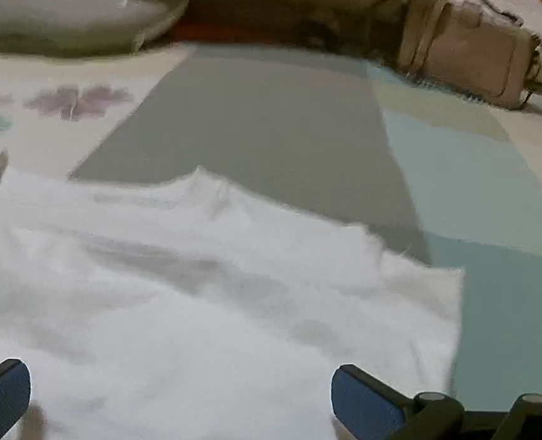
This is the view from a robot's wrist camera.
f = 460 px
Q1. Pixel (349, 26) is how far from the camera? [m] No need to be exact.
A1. The camera is 0.76 m from pixel (349, 26).

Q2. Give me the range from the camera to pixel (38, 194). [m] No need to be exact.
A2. Around 0.27 m.

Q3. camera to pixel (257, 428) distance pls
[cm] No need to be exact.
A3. 15 cm, roughly.

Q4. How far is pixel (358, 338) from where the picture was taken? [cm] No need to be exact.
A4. Its depth is about 18 cm.

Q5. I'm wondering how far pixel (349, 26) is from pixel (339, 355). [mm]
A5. Somewhere around 710 mm.

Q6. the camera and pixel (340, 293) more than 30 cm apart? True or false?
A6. false

